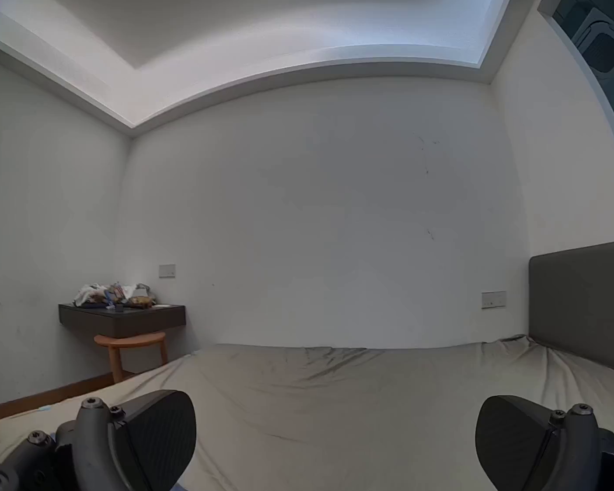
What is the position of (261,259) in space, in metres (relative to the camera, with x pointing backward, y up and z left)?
(-1.531, -0.084, 0.281)

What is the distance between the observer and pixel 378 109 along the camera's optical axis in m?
1.508

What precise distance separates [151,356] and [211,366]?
84.7 cm

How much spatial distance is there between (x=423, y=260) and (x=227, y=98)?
6.367 ft

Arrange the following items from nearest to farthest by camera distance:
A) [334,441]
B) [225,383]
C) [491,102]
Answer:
[334,441]
[225,383]
[491,102]

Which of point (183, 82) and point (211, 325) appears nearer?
point (211, 325)

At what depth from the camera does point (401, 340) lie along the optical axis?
1257 millimetres

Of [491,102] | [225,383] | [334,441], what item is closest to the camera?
[334,441]

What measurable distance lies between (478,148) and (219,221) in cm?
179.8

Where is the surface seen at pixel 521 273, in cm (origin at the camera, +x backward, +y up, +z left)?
(-112.5, -14.1, -129.0)

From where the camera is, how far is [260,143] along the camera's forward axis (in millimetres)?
1670

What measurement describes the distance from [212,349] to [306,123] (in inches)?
62.21

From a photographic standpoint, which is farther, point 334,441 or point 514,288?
point 514,288

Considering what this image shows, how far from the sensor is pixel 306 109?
1.634 metres

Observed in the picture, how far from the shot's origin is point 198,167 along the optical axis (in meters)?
1.772

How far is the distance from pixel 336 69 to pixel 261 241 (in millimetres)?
1343

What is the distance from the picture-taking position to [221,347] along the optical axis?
4.651ft

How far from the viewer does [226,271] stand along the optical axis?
1.579 metres

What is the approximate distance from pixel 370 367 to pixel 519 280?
107.5 cm

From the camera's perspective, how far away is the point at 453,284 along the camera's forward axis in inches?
48.54

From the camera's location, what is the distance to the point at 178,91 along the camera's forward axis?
1.947 meters

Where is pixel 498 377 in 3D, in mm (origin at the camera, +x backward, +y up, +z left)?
(-657, -491, -719)

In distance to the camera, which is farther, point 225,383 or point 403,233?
point 403,233
